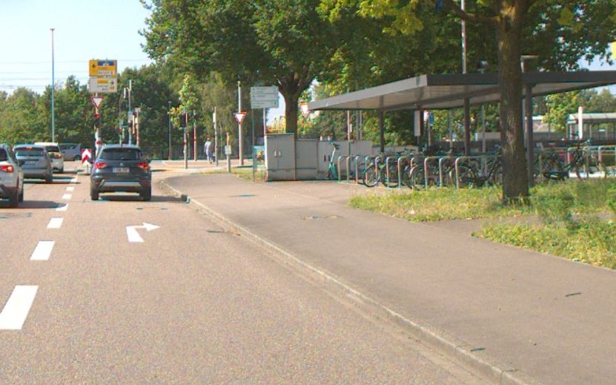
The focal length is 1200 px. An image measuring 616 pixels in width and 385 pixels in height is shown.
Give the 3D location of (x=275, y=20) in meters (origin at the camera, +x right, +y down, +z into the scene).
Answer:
(-1.13, -5.76, 41.96)

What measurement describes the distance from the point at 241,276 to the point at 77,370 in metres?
6.37

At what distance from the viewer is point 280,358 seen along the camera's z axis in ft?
29.6

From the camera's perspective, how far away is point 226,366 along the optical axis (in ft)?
28.2

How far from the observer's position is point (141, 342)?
9587 mm

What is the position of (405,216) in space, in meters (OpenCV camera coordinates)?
(1.79, 0.42, 22.43)

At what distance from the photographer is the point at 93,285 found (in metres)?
13.4

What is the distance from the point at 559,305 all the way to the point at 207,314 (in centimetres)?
317

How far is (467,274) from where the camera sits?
44.3ft

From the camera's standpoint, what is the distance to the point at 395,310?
10.9 m

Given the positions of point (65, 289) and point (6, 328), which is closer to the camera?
point (6, 328)

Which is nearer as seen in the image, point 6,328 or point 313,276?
point 6,328

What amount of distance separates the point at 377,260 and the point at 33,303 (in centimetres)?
520

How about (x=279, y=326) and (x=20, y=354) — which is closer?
(x=20, y=354)

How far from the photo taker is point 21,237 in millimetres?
20208

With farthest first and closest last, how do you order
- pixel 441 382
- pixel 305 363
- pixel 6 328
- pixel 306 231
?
pixel 306 231
pixel 6 328
pixel 305 363
pixel 441 382

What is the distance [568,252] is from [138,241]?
7.59m

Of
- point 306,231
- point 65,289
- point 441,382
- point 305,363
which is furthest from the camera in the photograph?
point 306,231

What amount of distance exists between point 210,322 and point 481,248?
644 cm

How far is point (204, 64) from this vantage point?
45500 millimetres

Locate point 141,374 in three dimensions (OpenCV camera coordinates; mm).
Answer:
(-1140, 1182, 8146)

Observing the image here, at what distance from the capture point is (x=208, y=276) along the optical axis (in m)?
14.5

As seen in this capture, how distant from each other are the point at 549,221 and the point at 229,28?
27.8m
